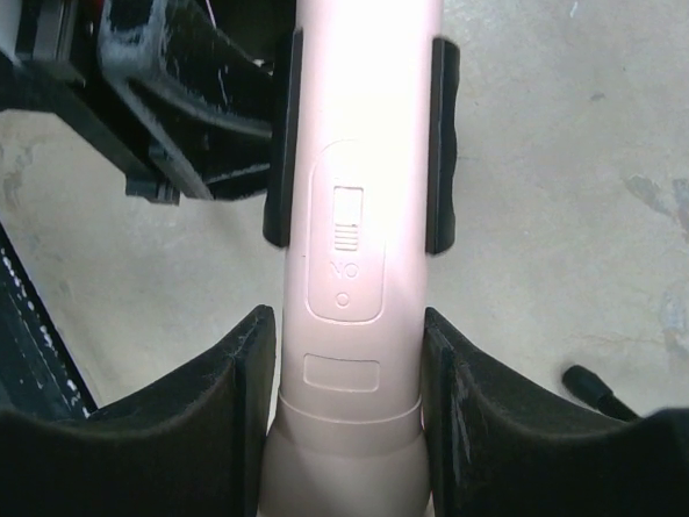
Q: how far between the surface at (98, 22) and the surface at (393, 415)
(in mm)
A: 99
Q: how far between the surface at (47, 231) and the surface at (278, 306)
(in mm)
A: 155
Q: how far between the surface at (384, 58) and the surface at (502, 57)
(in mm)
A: 230
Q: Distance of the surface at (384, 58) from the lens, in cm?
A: 10.2
